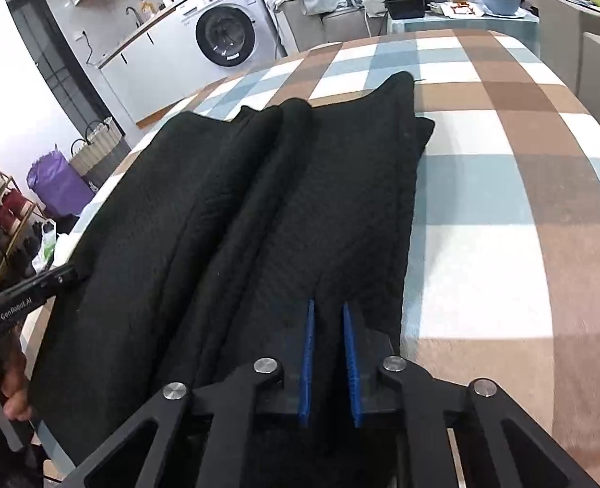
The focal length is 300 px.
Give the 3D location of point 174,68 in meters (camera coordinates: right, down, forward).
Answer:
(-1.190, -1.592, 2.195)

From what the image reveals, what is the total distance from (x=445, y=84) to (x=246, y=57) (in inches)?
81.65

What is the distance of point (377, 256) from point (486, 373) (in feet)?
0.258

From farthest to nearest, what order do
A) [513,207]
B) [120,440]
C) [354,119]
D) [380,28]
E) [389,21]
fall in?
1. [380,28]
2. [389,21]
3. [354,119]
4. [513,207]
5. [120,440]

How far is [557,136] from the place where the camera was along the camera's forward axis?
15.7 centimetres

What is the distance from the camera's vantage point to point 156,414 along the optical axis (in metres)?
0.060

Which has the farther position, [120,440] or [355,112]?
[355,112]

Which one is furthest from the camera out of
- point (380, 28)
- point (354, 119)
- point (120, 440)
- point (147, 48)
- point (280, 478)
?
point (147, 48)

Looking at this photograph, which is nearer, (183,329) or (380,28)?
(183,329)

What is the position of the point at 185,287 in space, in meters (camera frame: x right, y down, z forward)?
(-0.073, 0.028, 0.176)

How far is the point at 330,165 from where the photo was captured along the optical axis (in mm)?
202

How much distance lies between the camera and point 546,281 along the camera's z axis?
0.111 m

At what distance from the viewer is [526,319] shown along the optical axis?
10.6 centimetres

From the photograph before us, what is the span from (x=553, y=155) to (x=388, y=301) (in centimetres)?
17.2

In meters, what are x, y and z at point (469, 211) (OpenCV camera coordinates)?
(0.101, -0.019, 0.156)

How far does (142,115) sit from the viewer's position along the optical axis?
2771 millimetres

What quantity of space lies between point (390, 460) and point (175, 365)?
0.125 m

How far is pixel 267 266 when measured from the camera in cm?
17.0

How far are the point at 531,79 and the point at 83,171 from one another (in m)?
1.971

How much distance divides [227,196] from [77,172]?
177.5 centimetres

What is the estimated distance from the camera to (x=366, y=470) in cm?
9.2

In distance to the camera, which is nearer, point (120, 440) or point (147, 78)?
point (120, 440)

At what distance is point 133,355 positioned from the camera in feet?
0.501
